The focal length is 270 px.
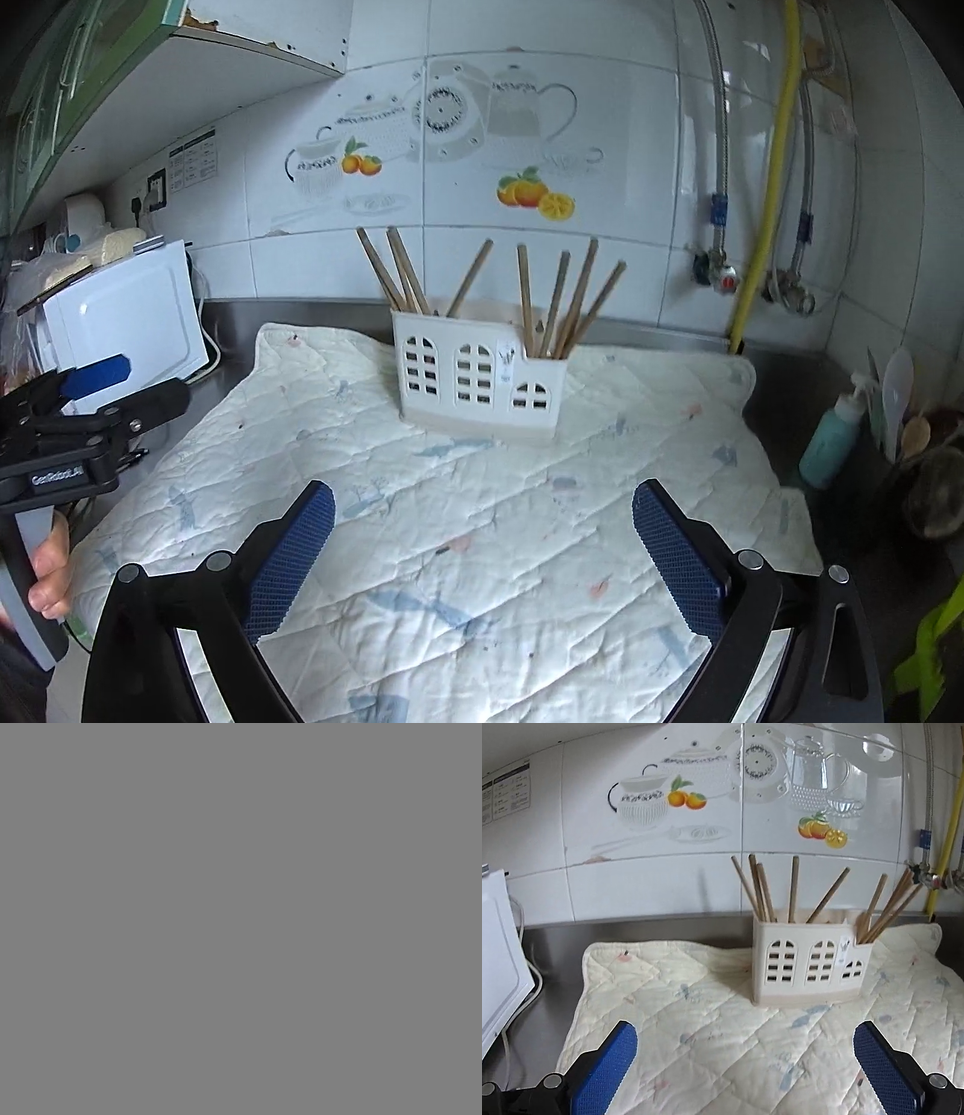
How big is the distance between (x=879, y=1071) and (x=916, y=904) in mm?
588

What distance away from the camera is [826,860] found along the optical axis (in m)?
0.469

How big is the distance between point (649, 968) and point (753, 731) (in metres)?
0.459

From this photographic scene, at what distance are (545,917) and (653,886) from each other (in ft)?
0.811

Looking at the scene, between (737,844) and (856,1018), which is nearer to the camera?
(856,1018)

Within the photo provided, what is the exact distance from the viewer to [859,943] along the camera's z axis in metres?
0.379

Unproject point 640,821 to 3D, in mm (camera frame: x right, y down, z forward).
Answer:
(-142, -169, 427)

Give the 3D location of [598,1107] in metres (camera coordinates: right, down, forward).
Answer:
(-0.044, 0.061, 0.067)

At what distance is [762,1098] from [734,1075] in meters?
0.047

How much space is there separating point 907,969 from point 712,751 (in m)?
0.578

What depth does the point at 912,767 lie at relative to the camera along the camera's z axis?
0.398 meters

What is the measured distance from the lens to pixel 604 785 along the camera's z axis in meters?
0.398

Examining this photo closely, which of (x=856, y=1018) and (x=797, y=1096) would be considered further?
(x=856, y=1018)

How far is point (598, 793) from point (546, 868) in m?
0.173

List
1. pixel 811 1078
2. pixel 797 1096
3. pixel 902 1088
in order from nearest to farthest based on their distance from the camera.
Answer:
1. pixel 902 1088
2. pixel 797 1096
3. pixel 811 1078

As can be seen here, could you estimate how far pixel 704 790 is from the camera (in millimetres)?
417

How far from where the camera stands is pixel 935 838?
0.452m

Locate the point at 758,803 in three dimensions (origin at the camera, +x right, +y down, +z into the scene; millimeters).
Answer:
(56, -199, 429)

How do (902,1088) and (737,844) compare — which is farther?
(737,844)

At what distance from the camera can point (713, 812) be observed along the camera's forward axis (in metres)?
0.432

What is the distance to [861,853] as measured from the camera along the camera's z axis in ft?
1.528

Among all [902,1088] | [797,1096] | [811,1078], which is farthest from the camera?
[811,1078]

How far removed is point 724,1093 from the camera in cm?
25.6
